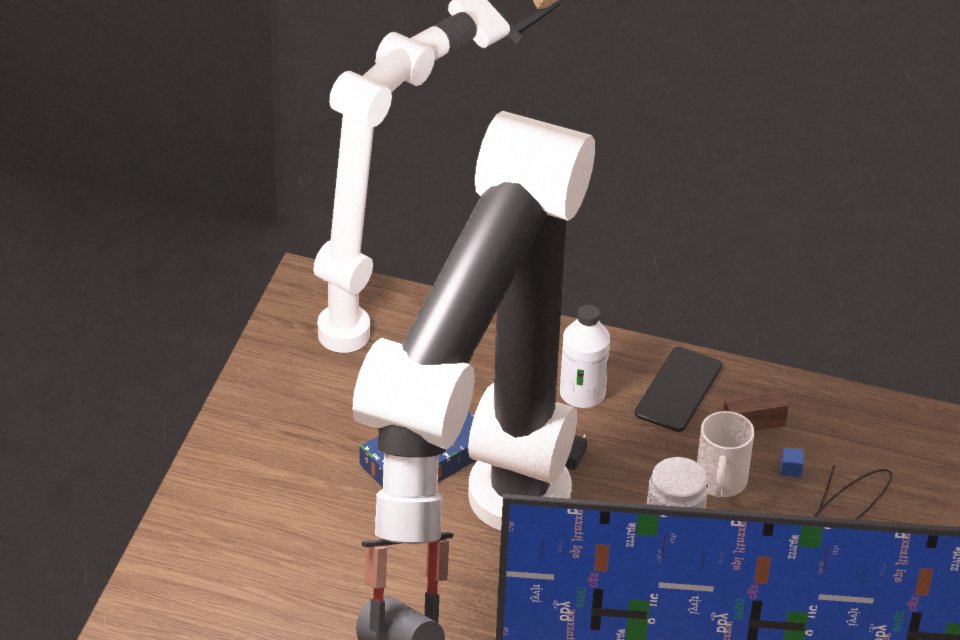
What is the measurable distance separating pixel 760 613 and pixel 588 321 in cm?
68.0

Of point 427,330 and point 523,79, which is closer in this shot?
point 427,330

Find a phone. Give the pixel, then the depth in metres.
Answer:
[678,389], 3.914 metres

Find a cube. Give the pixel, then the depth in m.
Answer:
(792,462), 3.786 m

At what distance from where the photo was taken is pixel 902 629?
324.8cm

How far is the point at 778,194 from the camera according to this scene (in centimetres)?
536.5

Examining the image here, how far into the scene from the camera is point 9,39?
5.143 metres

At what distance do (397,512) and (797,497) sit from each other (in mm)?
718

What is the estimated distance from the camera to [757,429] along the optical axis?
386.7cm

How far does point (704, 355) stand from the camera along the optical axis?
3967mm

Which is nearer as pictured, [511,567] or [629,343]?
[511,567]

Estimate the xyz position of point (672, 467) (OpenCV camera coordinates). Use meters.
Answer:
(0.257, 0.197, 3.632)

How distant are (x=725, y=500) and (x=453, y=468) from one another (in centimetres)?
37.9

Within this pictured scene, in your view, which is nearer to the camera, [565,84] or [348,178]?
[348,178]

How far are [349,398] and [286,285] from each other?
0.257 metres

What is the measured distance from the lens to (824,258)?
5.230m

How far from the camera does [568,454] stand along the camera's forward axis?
370.4 centimetres

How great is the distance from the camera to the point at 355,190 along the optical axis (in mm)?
3791

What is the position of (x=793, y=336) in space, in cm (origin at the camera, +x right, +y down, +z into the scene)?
(58.4, 3.1, 506.9)
